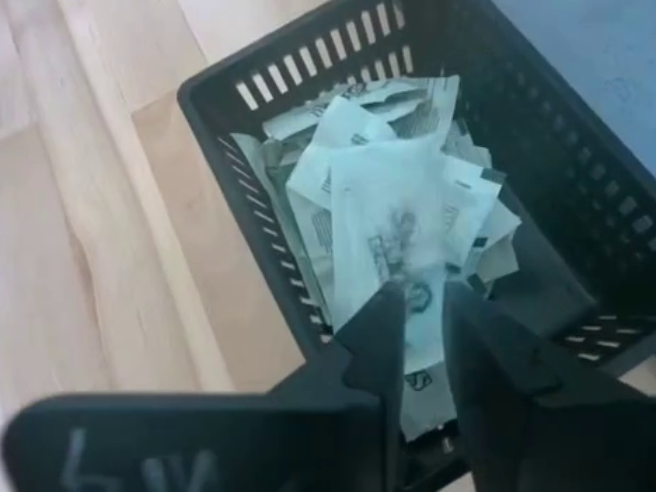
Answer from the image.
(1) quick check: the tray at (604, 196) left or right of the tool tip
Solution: Right
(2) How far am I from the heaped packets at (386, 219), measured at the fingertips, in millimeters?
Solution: ~34 millimeters
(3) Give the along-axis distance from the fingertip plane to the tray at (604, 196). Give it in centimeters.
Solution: ~4.5 centimeters
